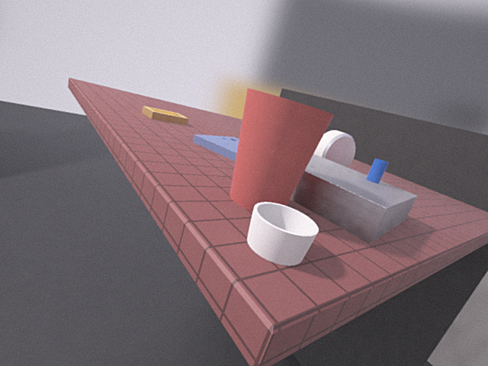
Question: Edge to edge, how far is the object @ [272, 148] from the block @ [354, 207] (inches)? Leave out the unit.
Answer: 0.9

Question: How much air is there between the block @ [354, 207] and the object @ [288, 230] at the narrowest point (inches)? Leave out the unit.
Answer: 3.3

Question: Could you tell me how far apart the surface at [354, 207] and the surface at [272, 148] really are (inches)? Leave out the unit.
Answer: 4.3

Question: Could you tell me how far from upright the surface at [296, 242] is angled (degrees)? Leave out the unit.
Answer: 5

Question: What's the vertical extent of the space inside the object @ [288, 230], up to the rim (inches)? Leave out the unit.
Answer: 0.7

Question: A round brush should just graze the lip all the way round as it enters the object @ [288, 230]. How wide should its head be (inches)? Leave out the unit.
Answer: 1.7

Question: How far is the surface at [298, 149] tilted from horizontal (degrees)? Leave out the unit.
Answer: 83

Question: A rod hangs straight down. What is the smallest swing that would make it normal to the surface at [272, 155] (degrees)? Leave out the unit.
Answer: 83

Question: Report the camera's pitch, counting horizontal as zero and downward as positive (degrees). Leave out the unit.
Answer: 17

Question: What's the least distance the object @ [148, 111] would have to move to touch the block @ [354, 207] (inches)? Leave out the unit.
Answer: 10.3

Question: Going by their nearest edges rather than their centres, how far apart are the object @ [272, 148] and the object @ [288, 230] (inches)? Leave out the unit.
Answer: 1.0

